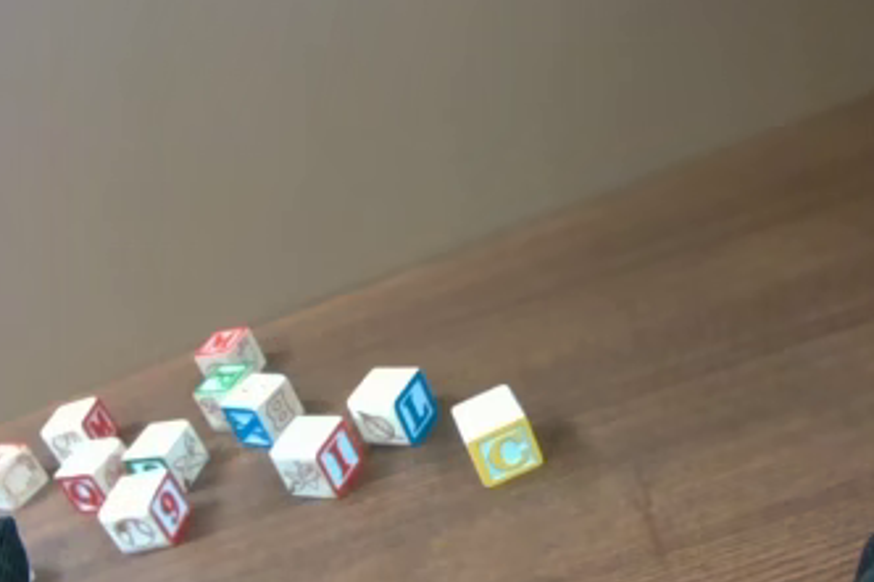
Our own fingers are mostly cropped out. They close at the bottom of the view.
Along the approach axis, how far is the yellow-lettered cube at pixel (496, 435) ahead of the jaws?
Approximately 24.3 cm

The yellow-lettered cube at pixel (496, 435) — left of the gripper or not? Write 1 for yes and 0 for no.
0

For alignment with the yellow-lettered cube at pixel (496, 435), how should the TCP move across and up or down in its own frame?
Right: 2.4 cm; down: 15.8 cm

